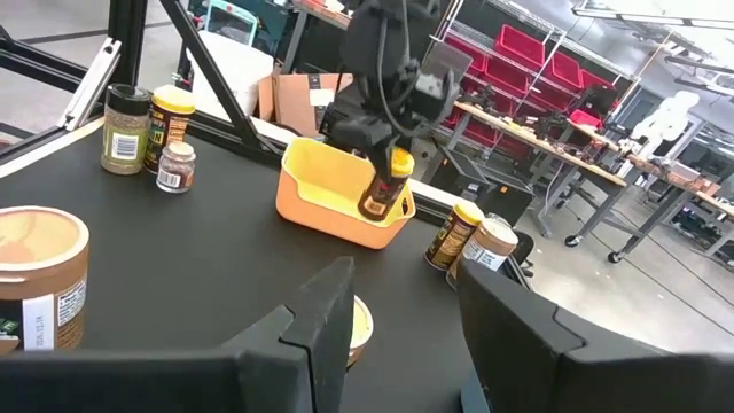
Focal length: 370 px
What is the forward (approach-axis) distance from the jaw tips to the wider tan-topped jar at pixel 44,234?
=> 11.1cm ahead.
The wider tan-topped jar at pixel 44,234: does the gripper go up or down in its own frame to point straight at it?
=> Move down.
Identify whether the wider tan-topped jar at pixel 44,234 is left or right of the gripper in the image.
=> My answer: left.
